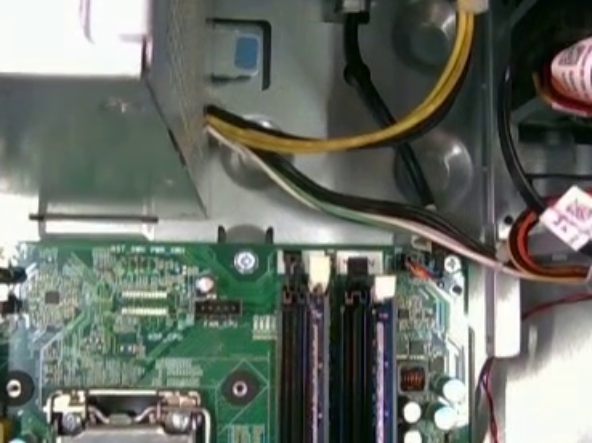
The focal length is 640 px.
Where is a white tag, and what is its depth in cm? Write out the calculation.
Location: (575, 61)
Opposite edges: (573, 97), (576, 44)
Size in the image = √((576 − 573)² + (97 − 44)²) = 53 px
Real size ≈ 1.4 cm
Depth = focal length × real size / size in the image = 640 × 1.4 / 53 = 16.9 cm
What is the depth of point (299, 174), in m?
0.213
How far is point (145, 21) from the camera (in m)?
0.079
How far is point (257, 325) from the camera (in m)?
0.219
